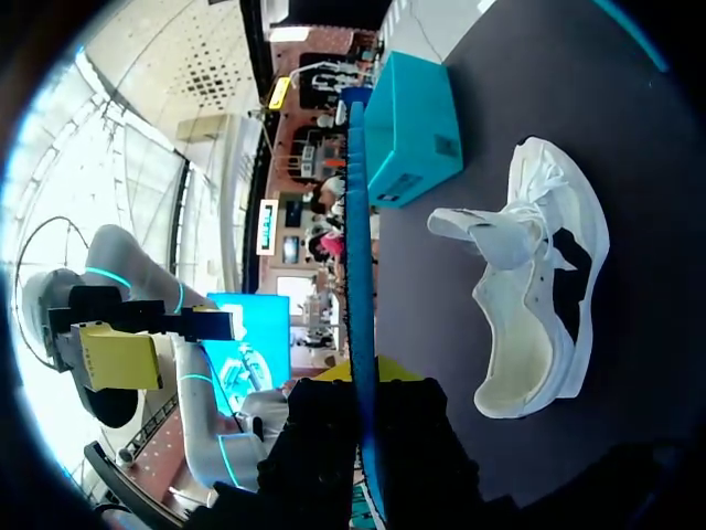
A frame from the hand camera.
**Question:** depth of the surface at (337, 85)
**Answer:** around 3.64 metres

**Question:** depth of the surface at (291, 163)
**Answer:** around 5.89 metres

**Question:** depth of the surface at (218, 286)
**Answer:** around 5.10 metres

